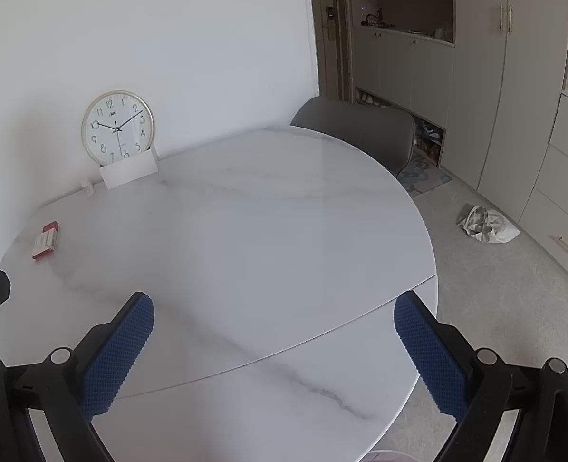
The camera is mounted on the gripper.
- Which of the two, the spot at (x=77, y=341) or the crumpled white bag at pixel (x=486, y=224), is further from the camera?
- Farther: the crumpled white bag at pixel (x=486, y=224)
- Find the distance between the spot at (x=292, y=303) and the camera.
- Around 50.0 cm.
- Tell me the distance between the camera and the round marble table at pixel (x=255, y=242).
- About 61.7 cm from the camera.
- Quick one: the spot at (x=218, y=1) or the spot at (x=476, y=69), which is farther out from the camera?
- The spot at (x=476, y=69) is deeper.
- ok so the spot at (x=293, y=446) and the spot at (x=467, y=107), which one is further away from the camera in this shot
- That would be the spot at (x=467, y=107).
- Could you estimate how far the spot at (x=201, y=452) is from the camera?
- Somewhere near 31.8 cm.
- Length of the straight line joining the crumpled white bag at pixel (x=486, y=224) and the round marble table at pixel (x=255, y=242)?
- I'd say 153.9 cm.
